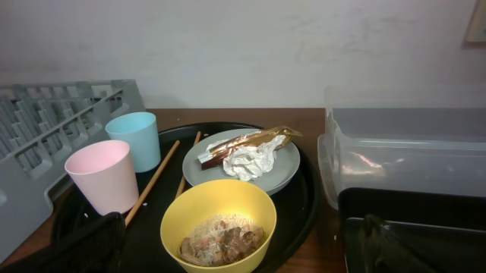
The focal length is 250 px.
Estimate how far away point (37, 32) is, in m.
0.637
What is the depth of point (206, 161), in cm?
39.7
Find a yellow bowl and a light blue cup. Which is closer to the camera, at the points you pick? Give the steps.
Yellow bowl: pixel (226, 196), depth ≈ 30.7 cm
Light blue cup: pixel (142, 130), depth ≈ 37.9 cm
Compare the depths: 30.7 < 37.9
Closer: yellow bowl
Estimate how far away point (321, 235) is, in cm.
28.7
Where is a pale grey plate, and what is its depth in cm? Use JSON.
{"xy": [272, 181], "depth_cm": 37.0}
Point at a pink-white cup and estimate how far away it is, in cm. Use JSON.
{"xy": [117, 188], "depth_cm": 31.4}
